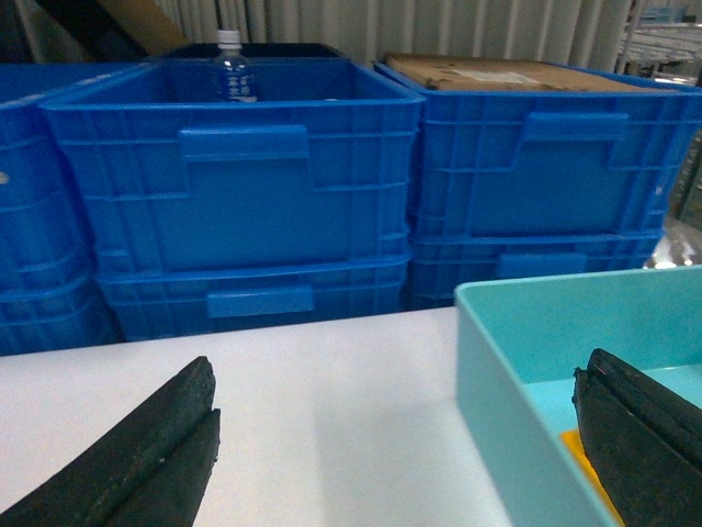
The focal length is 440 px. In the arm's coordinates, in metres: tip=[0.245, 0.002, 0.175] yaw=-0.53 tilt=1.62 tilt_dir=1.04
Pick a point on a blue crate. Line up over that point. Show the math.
Blue crate: pixel (291, 178)
Where the gripper would land: below the image
Gap right in the image: about -0.068 m
Gap up in the image: about 0.320 m
Image right, in the arm's axes = (cos(yaw), sin(yaw)) = (cos(-0.53), sin(-0.53)) = (0.863, -0.506)
Image up, in the arm's axes = (-sin(yaw), cos(yaw)) = (0.506, 0.863)
Move = gap right * image right + gap up * image up = -0.068 * (0.863, -0.506) + 0.320 * (0.506, 0.863) = (0.103, 0.311) m
Target = tip + move = (0.245, 0.002) + (0.103, 0.311) = (0.348, 0.313) m
Distance to move = sqrt(0.103^2 + 0.311^2) = 0.328 m
Already lined up (within 0.02 m)? 0.328 >= 0.02, so no
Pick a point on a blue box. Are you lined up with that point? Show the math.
Blue box: pixel (177, 304)
Where the gripper would land: below the image
Gap right in the image: about -0.193 m
Gap up in the image: about 0.308 m
Image right, in the arm's axes = (cos(yaw), sin(yaw)) = (cos(-0.53), sin(-0.53)) = (0.863, -0.506)
Image up, in the arm's axes = (-sin(yaw), cos(yaw)) = (0.506, 0.863)
Move = gap right * image right + gap up * image up = -0.193 * (0.863, -0.506) + 0.308 * (0.506, 0.863) = (-0.011, 0.363) m
Target = tip + move = (0.245, 0.002) + (-0.011, 0.363) = (0.234, 0.365) m
Distance to move = sqrt((-0.011)^2 + 0.363^2) = 0.363 m
Lined up (within 0.02 m)? 0.363 >= 0.02, so no
